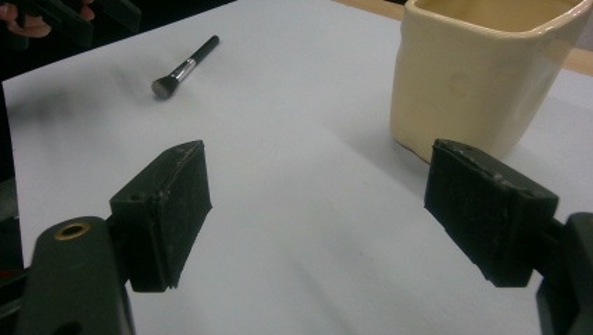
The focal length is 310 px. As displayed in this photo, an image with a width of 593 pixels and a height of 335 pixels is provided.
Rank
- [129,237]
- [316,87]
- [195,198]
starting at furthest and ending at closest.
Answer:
[316,87] → [195,198] → [129,237]

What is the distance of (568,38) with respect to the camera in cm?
17.1

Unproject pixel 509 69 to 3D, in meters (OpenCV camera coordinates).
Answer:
(0.115, -0.053, 0.162)

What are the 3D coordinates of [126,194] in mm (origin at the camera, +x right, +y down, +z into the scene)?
(-40, 6, 71)

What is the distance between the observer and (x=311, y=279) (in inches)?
7.38

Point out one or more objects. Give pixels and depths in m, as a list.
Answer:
- cup (483, 69): 0.167 m

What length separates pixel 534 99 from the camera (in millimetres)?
201

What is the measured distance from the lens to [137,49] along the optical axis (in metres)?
0.47

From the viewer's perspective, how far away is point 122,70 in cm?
43.1

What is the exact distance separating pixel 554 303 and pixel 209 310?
0.17m

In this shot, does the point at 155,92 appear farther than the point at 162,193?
Yes

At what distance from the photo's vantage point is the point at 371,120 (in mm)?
289

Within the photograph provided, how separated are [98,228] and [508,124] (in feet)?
0.75

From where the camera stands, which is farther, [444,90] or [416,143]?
[416,143]

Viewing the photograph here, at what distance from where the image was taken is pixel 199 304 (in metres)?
0.18

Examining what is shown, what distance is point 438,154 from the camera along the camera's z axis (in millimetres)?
96

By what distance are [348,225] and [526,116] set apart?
0.482ft

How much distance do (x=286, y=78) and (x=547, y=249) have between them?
12.91 inches
